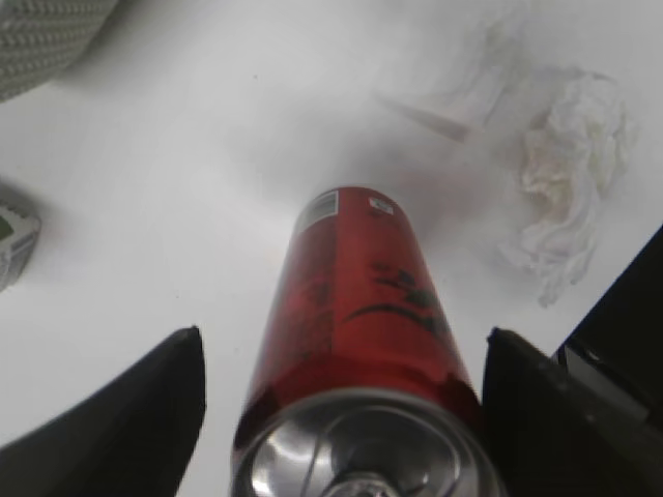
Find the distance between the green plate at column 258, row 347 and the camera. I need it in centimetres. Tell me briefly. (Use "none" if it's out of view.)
none
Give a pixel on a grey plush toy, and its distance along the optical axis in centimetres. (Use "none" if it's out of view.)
none
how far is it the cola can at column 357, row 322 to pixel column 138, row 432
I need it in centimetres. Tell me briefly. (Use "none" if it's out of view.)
About 4.7 centimetres, straight-line.
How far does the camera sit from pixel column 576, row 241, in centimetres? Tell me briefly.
20.1 centimetres or so.
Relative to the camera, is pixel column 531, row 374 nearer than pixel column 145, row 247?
yep
